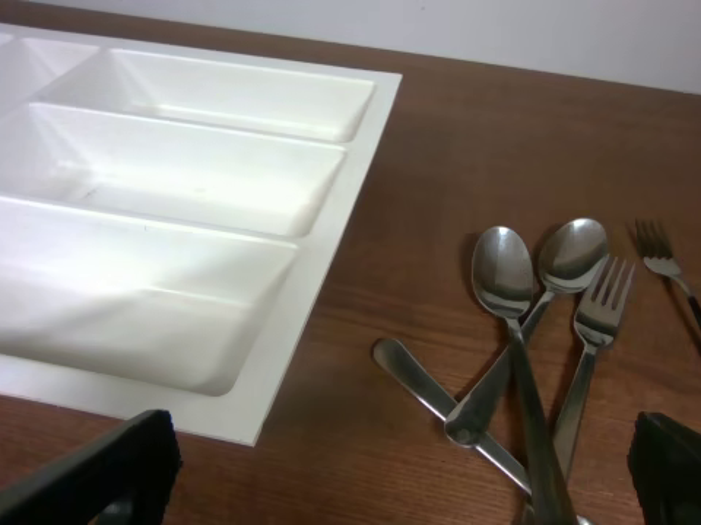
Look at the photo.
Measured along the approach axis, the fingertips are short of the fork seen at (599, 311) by 0.190m.
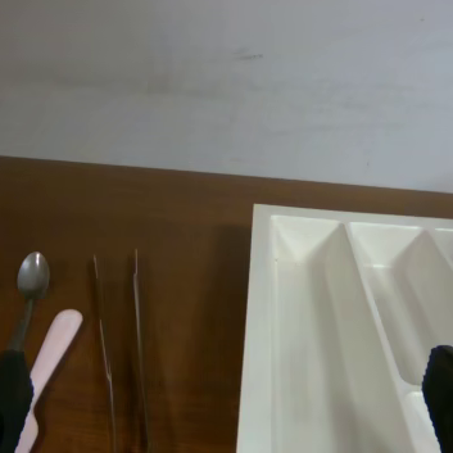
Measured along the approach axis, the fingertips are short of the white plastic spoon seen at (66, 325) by 0.192m.
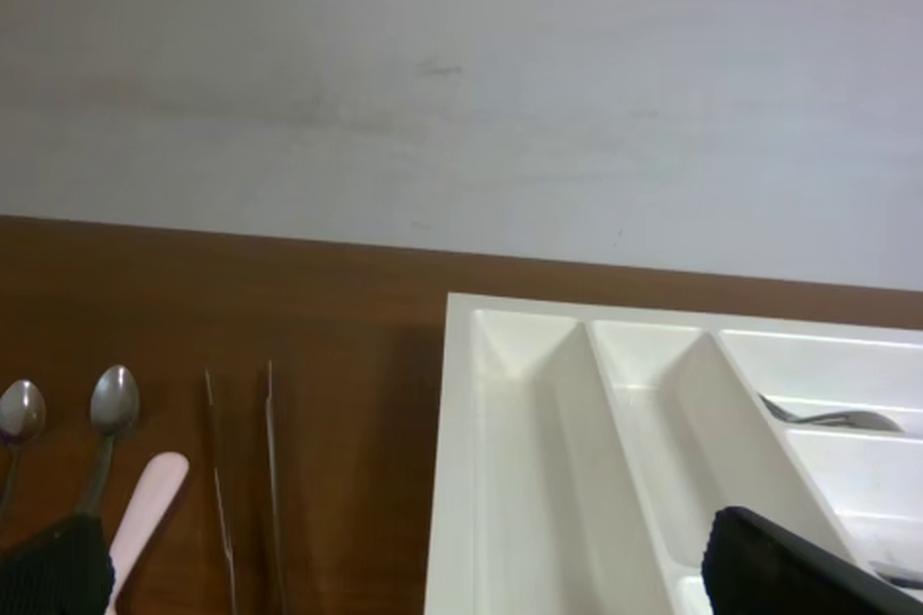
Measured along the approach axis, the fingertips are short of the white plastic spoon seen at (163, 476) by 0.192m.
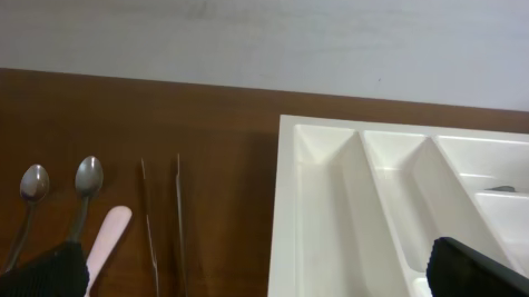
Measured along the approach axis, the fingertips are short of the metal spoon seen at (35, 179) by 0.232m.
